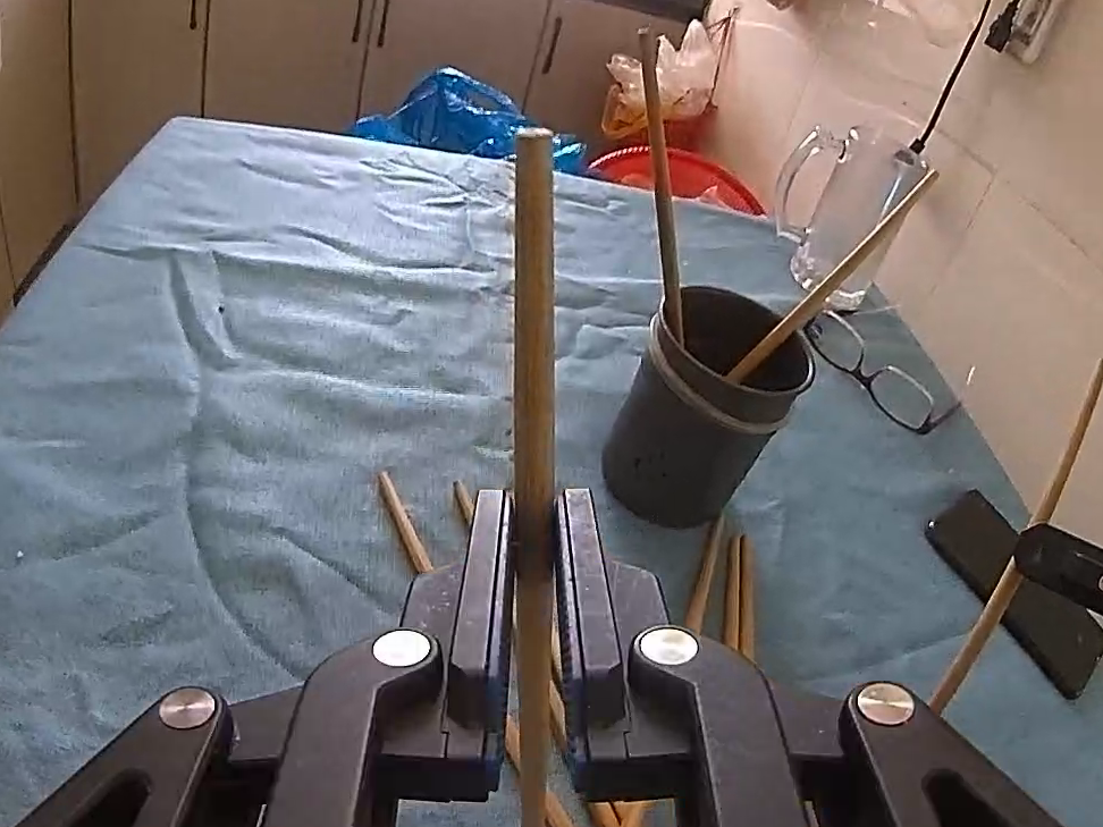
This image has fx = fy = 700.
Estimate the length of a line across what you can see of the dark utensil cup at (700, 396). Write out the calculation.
Physical size ≈ 12.4 cm
Edges: (626, 505), (762, 306)
Apparent size = √((762 - 626)² + (505 - 306)²) = 241 px
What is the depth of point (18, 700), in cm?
18.1
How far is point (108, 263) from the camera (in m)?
0.390
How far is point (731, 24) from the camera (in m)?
1.286
